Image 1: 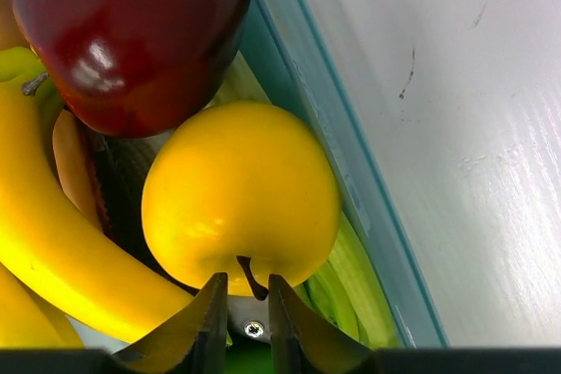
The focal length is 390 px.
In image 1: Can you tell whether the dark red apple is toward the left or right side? left
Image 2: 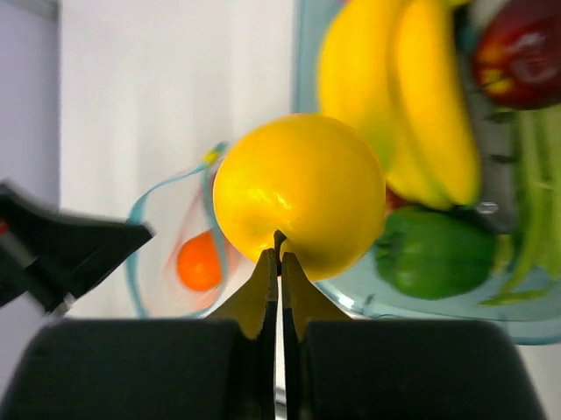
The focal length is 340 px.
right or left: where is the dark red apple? right
